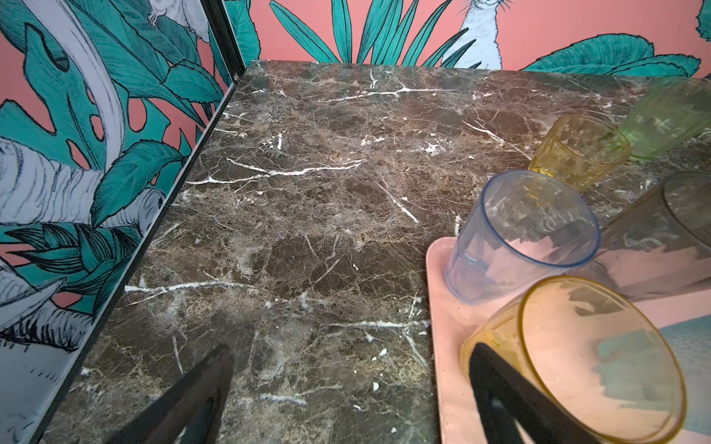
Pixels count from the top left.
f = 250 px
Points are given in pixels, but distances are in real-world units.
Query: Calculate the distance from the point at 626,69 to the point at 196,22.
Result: roughly 888 mm
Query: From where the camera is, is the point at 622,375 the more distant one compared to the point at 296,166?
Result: no
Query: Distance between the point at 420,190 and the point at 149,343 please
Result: roughly 389 mm
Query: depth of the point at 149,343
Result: roughly 283 mm
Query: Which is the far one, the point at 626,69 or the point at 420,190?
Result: the point at 626,69
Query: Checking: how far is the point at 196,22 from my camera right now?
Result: roughly 486 mm
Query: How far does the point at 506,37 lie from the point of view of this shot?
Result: roughly 509 mm
